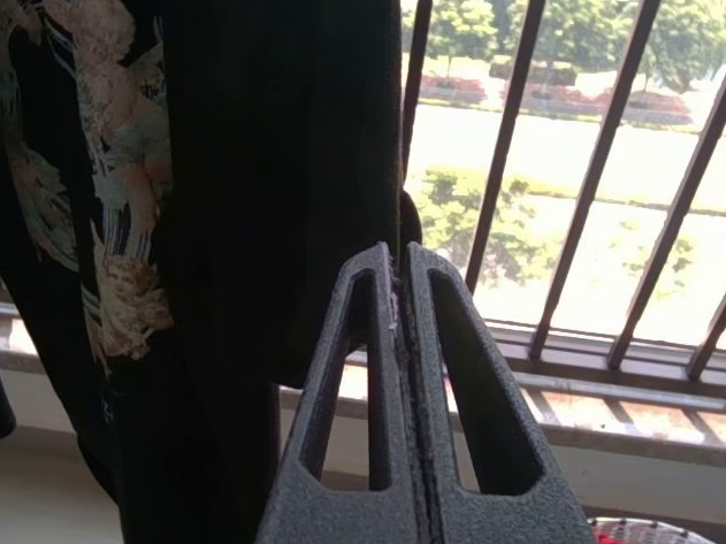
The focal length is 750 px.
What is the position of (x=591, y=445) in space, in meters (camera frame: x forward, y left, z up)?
(1.181, -0.353, -0.269)

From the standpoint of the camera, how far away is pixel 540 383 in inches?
47.39

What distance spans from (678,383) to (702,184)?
33.0cm

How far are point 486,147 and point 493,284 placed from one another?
0.809 feet

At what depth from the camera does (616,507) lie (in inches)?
50.76

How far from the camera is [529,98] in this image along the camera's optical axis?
0.971 metres

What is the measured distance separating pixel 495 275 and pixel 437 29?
0.399 m

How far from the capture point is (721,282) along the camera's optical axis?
1.145 m

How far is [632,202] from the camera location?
3.495 ft

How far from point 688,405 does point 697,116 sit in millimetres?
476

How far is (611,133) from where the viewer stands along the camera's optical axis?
98.2 centimetres

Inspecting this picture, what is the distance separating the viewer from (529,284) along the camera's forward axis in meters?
1.177

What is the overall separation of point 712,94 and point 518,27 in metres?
0.258

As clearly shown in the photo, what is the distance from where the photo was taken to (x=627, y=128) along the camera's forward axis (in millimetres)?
989

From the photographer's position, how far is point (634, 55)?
0.920 meters

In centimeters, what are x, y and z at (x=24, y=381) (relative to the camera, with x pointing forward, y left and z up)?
(120.1, 55.2, -17.7)

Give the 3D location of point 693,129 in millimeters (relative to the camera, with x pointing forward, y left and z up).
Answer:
(985, -417, 181)
